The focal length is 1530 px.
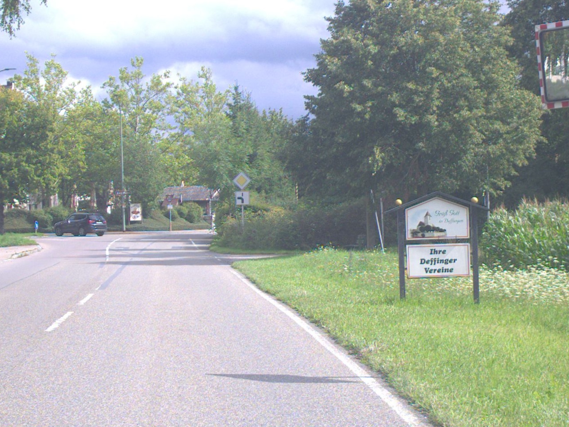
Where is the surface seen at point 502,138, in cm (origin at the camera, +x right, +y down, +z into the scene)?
(732, -252, 5196)

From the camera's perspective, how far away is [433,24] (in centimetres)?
4969

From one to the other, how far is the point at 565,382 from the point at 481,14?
133 ft

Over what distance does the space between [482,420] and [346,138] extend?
40.8 meters

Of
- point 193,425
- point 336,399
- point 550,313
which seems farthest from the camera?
point 550,313

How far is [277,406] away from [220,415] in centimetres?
58

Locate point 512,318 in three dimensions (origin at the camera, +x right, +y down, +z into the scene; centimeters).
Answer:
(306, 141, 2075)

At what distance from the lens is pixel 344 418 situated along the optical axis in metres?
10.8

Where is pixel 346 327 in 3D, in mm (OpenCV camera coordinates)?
(733, 1337, 18143)

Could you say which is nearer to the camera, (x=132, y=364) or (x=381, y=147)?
(x=132, y=364)

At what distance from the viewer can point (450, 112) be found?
48.4 meters

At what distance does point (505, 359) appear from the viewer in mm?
14393

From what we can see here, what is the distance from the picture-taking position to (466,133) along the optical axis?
48010mm

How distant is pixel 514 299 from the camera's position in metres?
25.1

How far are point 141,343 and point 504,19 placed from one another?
35.4 m

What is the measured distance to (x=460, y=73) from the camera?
4829cm

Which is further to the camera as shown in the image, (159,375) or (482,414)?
(159,375)

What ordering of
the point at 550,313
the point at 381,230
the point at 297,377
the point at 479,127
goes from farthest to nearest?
1. the point at 381,230
2. the point at 479,127
3. the point at 550,313
4. the point at 297,377

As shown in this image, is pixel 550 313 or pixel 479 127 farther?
pixel 479 127

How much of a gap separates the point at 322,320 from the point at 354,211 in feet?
139

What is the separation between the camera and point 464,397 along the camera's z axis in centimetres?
1153

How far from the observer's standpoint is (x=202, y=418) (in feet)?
35.3

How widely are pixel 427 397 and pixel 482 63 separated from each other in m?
38.6
